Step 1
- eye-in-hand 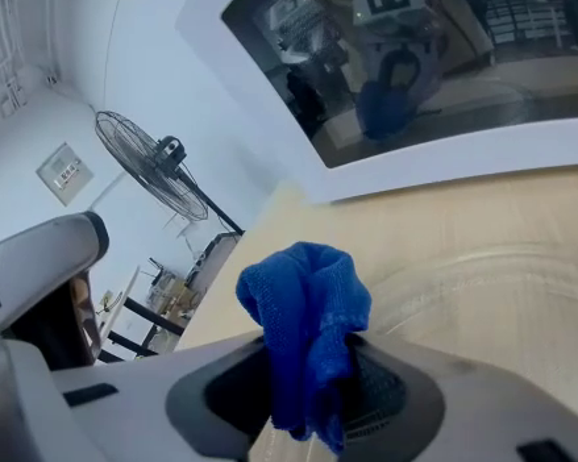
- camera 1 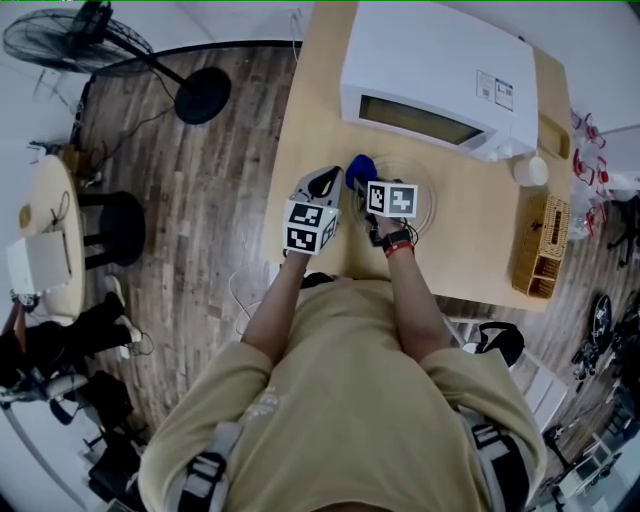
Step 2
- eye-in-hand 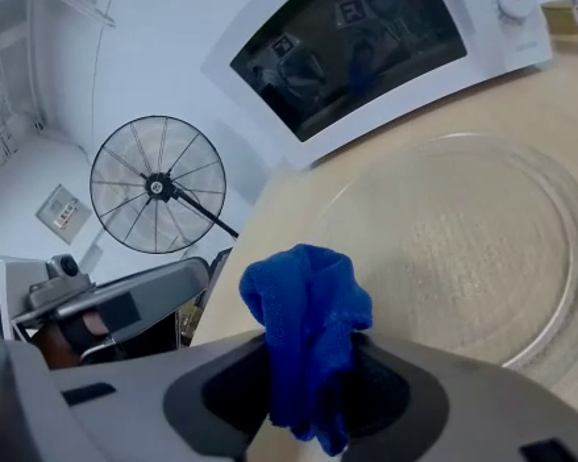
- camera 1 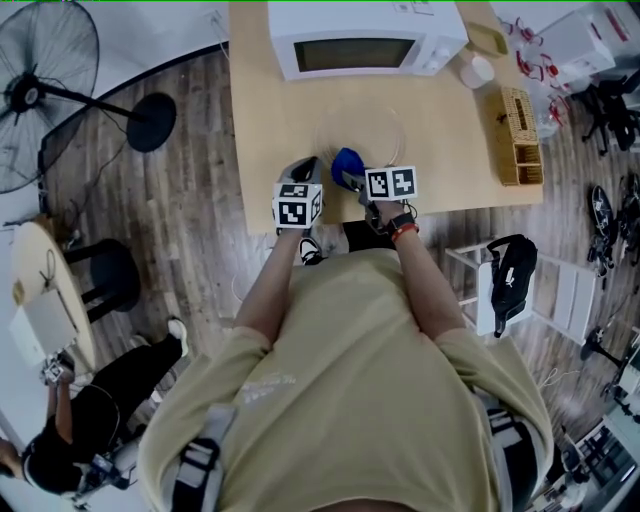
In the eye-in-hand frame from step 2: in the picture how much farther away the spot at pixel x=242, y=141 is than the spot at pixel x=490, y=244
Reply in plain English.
Behind the spot at pixel x=490, y=244, at a greater camera distance, sits the spot at pixel x=242, y=141, by 1.168m.
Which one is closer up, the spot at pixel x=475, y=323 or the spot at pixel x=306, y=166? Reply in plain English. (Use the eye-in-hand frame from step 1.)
Out of the spot at pixel x=475, y=323 and the spot at pixel x=306, y=166, closest to the camera is the spot at pixel x=475, y=323.
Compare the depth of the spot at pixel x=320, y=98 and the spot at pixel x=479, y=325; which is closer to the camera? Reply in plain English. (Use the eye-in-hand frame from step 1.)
Of the spot at pixel x=320, y=98 and the spot at pixel x=479, y=325, the camera is closer to the spot at pixel x=479, y=325.
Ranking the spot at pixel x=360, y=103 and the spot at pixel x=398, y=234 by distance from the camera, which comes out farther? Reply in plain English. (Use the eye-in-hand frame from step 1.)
Ranking the spot at pixel x=360, y=103 and the spot at pixel x=398, y=234 by depth, the farther comes out as the spot at pixel x=398, y=234.
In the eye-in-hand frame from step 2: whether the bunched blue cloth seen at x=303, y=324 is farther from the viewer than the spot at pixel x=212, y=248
no
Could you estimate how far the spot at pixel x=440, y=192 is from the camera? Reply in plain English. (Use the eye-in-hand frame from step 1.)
Along the camera's viewing axis, the spot at pixel x=440, y=192 is 0.152m out.
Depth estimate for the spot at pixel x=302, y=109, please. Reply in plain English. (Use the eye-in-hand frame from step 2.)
The distance between the camera and the spot at pixel x=302, y=109 comes out to 0.276m.
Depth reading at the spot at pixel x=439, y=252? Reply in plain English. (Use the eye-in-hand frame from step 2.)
The distance between the camera and the spot at pixel x=439, y=252 comes out to 0.117m.
